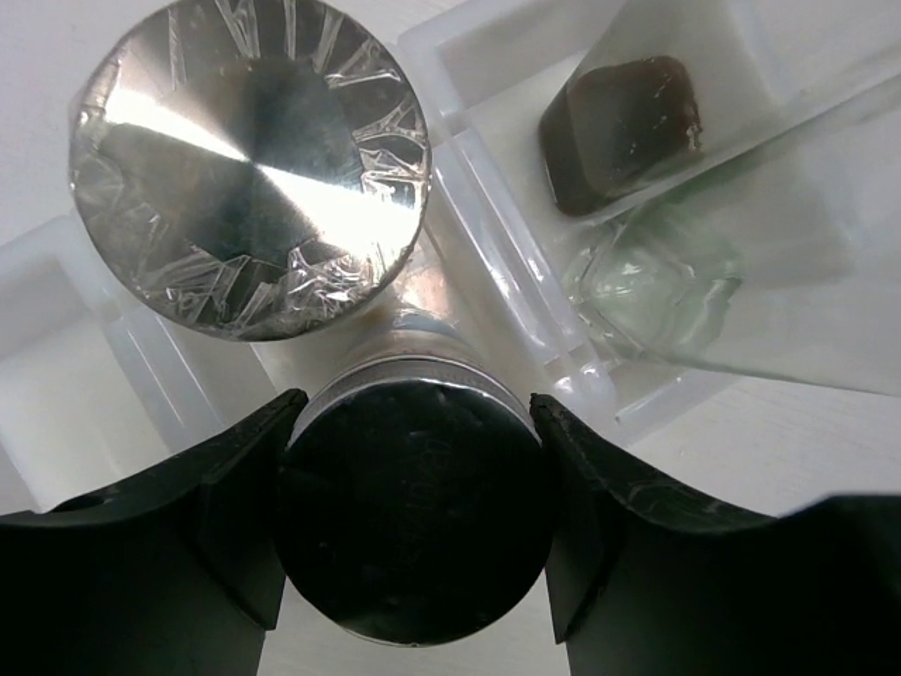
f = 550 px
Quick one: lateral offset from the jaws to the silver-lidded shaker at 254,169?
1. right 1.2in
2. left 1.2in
2
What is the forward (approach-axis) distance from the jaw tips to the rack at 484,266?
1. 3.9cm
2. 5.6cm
2
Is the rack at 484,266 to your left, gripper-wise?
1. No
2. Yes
1
